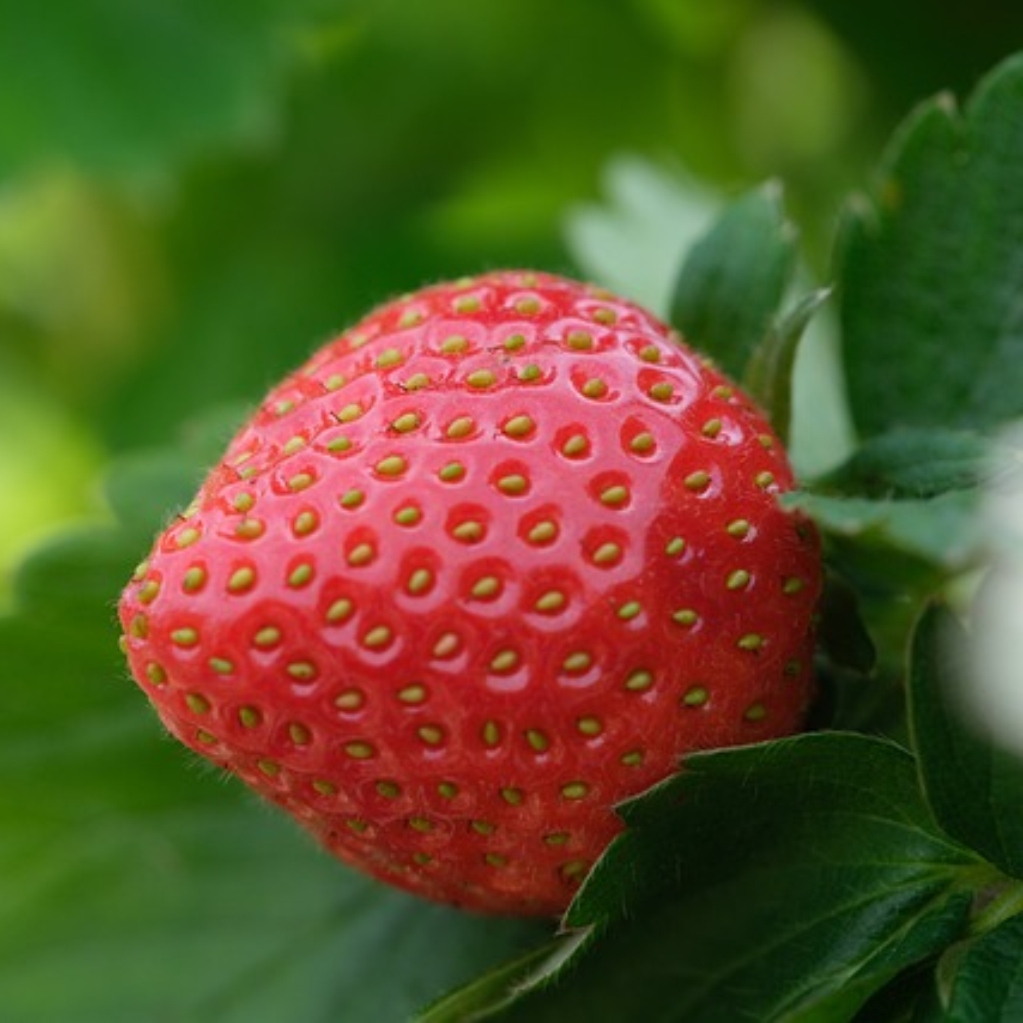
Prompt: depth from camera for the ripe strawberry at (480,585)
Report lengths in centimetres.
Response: The depth is 15.6 centimetres.

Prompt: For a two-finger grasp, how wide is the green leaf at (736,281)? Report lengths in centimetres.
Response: Roughly 0.6 centimetres.

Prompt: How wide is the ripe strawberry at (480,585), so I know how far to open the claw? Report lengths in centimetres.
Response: Approximately 3.4 centimetres.

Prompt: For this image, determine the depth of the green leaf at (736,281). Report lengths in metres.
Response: Approximately 0.177 metres.

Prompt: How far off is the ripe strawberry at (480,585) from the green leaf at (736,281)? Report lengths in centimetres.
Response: Somewhere around 3.1 centimetres.

